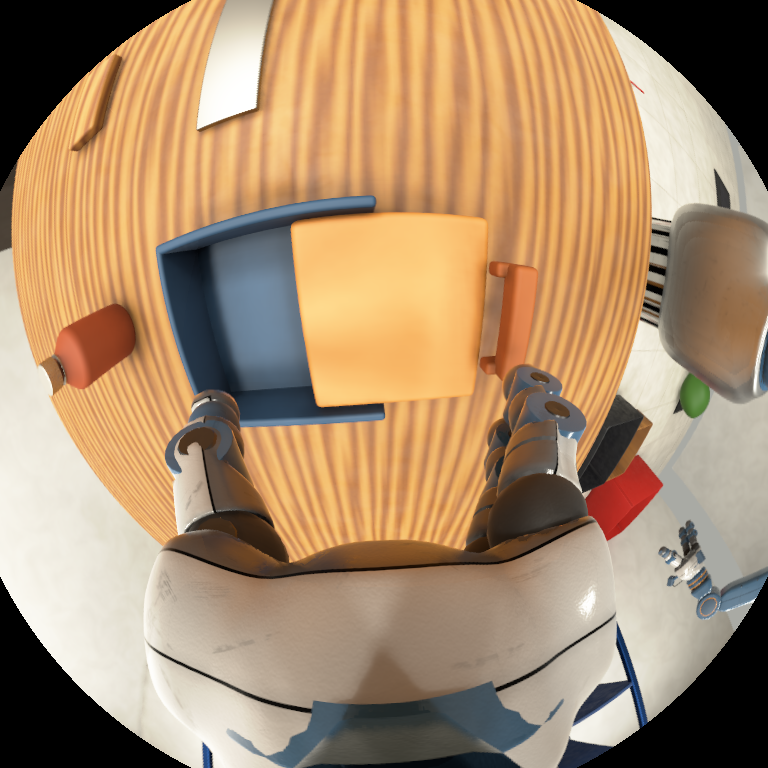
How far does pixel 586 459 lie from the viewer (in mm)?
1264

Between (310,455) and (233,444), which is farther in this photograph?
(310,455)

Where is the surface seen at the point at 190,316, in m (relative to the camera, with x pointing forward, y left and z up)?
(0.165, 0.157, 0.055)

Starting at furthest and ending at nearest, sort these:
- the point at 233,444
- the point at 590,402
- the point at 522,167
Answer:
the point at 590,402
the point at 522,167
the point at 233,444

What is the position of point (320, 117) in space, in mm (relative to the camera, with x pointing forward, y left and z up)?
(122, 50, 210)

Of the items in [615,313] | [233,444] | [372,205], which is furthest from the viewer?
[615,313]

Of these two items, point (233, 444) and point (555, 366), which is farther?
point (555, 366)

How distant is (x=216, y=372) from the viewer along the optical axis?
207 mm

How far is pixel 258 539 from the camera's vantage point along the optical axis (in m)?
0.047

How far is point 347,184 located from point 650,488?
3286 millimetres

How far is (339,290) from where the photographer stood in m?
0.156

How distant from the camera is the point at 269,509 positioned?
0.345m

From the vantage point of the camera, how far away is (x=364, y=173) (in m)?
0.153

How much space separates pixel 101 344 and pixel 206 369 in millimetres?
127

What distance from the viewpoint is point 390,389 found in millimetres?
196

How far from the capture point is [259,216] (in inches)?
4.71

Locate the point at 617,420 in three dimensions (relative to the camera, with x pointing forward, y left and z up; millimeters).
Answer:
(1118, -1428, -223)

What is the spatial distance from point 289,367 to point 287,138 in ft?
0.671

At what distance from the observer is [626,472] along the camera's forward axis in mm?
1738

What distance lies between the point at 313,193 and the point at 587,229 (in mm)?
266

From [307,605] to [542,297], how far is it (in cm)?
27.6

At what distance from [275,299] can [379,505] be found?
0.996 feet

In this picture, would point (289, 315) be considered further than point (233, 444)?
Yes
